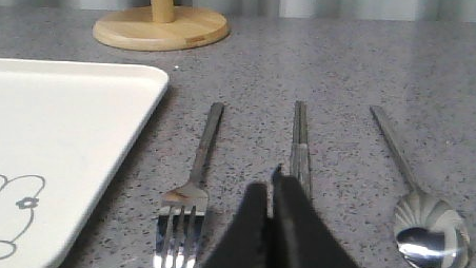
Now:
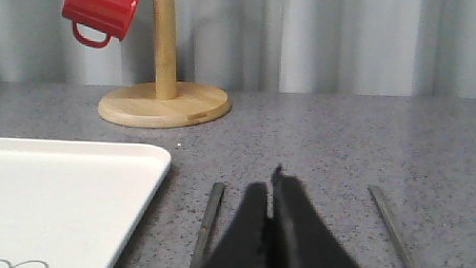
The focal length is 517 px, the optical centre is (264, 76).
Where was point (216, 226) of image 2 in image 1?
[215, 143]
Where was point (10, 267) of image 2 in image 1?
[6, 181]
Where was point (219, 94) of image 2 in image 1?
[218, 18]
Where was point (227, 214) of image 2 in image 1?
[227, 133]
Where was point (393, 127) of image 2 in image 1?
[396, 50]
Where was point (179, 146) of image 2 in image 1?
[177, 68]
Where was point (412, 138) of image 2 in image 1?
[415, 61]
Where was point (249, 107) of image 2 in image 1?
[248, 31]
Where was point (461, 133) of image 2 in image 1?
[466, 56]
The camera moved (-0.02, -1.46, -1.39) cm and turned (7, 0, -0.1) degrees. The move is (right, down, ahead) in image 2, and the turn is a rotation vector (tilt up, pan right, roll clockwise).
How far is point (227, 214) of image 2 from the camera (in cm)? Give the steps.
Match in image 1: (227, 133)
Lens distortion: small
Corrected for the turn = (227, 133) rotated by (-7, 0, 0.1) degrees = (226, 198)
Parallax in y = 198 - 214 = -16 px
Pixels from centre = 198 - 76 = 122 px
Depth = (focal length * move down - pixels from centre * move ahead) / parallax = (517 * (-1.46) - 122 * (-1.39)) / (-16) = (-754.82 - (-169.58)) / (-16) = -585.24 / (-16) = 36.6 cm
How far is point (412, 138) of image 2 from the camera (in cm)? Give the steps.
Match in image 1: (415, 61)
Lens distortion: small
Corrected for the turn = (415, 61) rotated by (-7, 0, 0.1) degrees = (416, 125)
Parallax in y = 125 - 138 = -13 px
Pixels from centre = 125 - 76 = 49 px
Depth = (focal length * move down - pixels from centre * move ahead) / parallax = (517 * (-1.46) - 49 * (-1.39)) / (-13) = (-754.82 - (-68.11)) / (-13) = -686.71 / (-13) = 52.8 cm
